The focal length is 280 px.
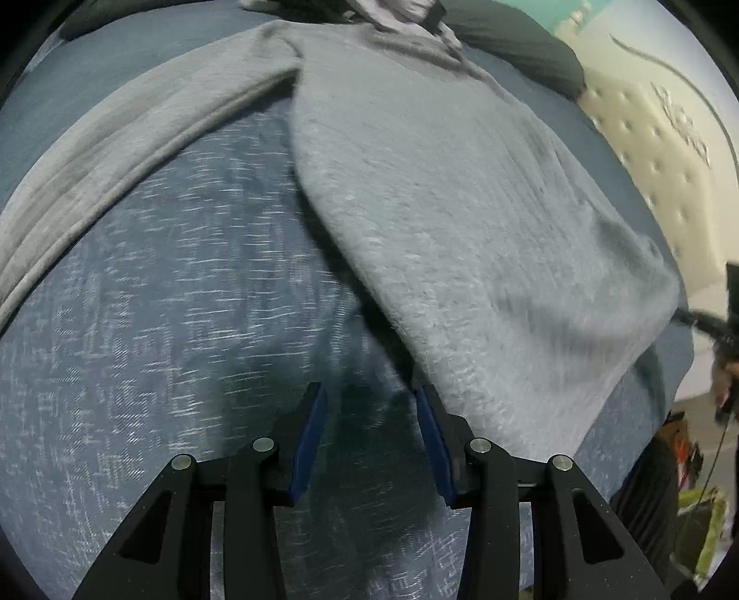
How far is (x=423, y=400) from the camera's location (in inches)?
4.10

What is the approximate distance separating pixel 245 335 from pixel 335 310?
0.05 m

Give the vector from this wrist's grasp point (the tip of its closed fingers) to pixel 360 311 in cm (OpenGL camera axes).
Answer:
(-0.6, 3.6, -3.1)

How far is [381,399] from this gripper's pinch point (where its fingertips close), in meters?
0.02

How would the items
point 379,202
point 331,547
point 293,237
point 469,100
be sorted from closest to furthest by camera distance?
point 331,547 < point 293,237 < point 379,202 < point 469,100

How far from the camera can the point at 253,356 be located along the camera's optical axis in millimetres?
135

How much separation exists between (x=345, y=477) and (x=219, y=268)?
13.3 cm

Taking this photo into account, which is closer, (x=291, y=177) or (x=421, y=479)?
(x=421, y=479)

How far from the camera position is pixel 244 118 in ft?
0.58

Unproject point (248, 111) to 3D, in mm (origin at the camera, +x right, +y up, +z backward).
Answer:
(-104, 172, -179)

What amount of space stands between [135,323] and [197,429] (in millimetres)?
68

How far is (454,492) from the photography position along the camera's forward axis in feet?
0.20

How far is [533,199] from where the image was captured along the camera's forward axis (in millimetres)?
278

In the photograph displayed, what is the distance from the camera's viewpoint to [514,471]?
0.06 m

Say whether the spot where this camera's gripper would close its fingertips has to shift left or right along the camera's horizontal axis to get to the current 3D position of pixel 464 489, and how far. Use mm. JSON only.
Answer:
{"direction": "right", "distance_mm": 25}

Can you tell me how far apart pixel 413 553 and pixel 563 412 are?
16.3cm

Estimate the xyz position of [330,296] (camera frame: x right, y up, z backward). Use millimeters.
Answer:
(-22, 10, -158)

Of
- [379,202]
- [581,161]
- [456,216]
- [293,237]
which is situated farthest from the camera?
[581,161]

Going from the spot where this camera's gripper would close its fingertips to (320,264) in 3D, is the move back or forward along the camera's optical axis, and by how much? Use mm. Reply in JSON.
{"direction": "forward", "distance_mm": 31}

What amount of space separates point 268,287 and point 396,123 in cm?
20.9

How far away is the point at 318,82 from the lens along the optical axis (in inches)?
8.40

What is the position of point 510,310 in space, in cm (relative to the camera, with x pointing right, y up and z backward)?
(10.7, 0.3, -20.0)

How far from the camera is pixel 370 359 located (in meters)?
0.15

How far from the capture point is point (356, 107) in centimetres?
21.9

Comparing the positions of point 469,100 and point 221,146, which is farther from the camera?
point 469,100

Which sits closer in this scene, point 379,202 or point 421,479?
point 421,479

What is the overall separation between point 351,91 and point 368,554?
15.02 inches
